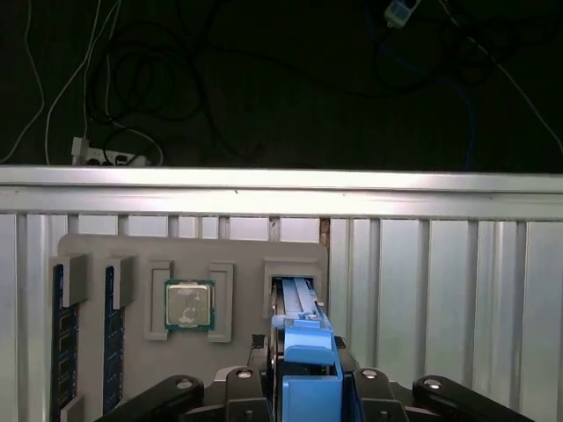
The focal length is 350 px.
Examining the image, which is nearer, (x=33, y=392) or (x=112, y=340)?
(x=112, y=340)

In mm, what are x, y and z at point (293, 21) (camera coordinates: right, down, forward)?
(37, -616, 1096)

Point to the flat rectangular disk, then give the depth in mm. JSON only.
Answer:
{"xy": [310, 352], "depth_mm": 126}

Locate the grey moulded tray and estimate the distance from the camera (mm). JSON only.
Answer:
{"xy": [238, 251], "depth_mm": 268}

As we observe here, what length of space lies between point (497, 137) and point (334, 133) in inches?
21.23

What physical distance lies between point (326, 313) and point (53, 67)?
1.247m

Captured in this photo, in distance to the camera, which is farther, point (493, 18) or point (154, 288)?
point (493, 18)

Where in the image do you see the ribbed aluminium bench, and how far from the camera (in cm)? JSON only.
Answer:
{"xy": [440, 281], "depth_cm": 28.2}

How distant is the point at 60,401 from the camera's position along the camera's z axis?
0.249 meters

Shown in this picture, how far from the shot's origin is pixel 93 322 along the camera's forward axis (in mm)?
267

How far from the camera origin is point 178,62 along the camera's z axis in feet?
3.595

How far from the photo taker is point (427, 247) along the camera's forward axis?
0.924ft

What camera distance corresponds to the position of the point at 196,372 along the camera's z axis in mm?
271

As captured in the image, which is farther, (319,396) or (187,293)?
(187,293)

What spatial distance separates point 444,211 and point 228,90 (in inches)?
37.75

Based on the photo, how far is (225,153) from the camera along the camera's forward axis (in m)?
1.104

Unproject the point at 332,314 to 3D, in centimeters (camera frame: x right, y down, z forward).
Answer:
(4.1, 8.0, 28.1)

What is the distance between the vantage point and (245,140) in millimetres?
1105

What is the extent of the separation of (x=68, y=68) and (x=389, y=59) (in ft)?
3.369

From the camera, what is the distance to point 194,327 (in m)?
0.263
